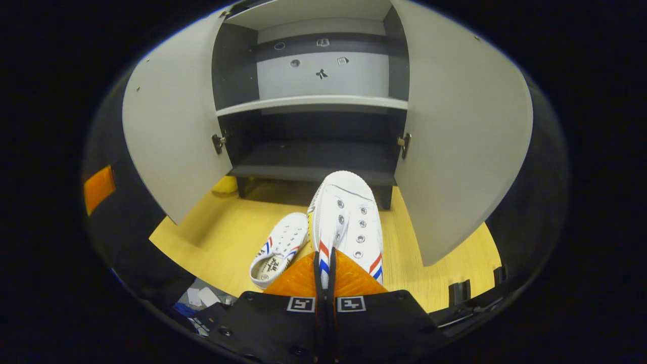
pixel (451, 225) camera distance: 15.3 cm
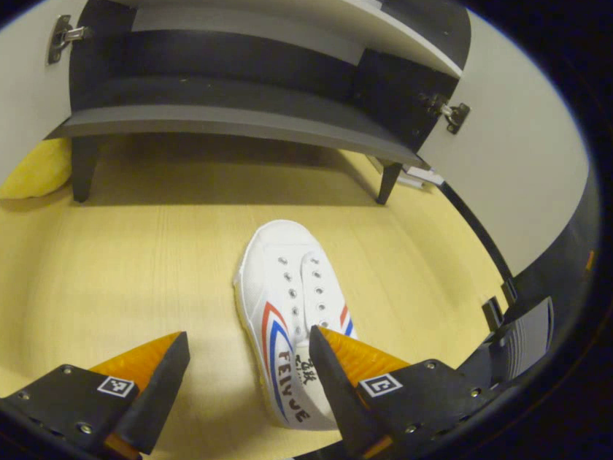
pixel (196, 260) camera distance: 20.5 cm
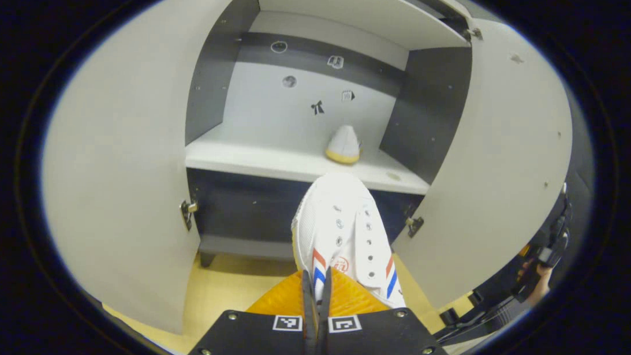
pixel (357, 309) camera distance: 7.7 cm
